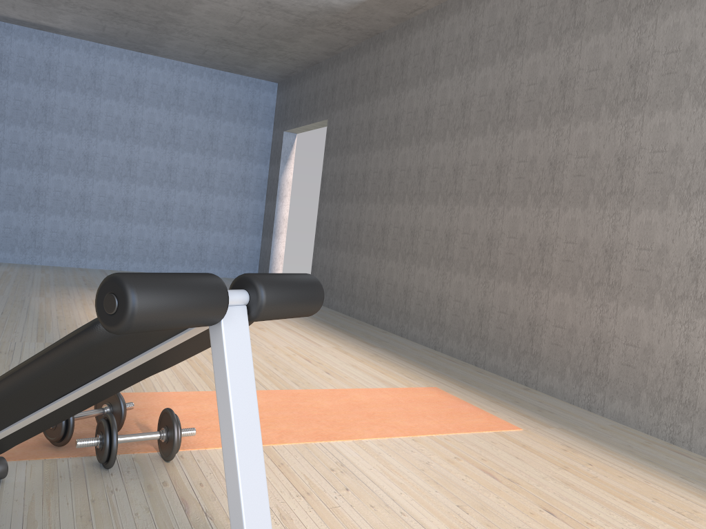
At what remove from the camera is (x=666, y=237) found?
3029mm

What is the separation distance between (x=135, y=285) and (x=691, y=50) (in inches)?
123

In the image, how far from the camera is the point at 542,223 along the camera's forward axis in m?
3.78

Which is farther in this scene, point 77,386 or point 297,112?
point 297,112

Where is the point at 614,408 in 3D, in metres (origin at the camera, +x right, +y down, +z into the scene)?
(1.38, 0.76, 3.22)

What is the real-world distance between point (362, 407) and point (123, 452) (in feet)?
3.91

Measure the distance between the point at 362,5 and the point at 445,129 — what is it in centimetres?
140

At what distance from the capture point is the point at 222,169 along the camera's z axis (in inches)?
326

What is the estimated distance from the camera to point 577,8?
3.67 meters

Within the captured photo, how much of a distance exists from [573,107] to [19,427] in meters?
3.34

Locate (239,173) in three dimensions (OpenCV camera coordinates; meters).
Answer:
(-1.56, -1.25, 8.40)

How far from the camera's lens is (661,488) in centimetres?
233

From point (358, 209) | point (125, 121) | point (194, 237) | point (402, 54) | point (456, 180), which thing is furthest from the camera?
point (194, 237)

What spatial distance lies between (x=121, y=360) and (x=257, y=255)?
7632mm

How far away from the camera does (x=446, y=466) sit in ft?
7.52

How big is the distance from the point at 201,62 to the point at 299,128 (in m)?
1.53

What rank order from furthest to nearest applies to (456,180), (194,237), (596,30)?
(194,237) → (456,180) → (596,30)

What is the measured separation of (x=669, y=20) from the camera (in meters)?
3.11

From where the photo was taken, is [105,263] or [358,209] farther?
[105,263]

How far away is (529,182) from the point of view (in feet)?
12.8

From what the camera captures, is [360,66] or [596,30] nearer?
[596,30]

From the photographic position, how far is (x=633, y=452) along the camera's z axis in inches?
107

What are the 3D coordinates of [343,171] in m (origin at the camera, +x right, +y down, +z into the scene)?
(-0.10, -0.97, 6.41)
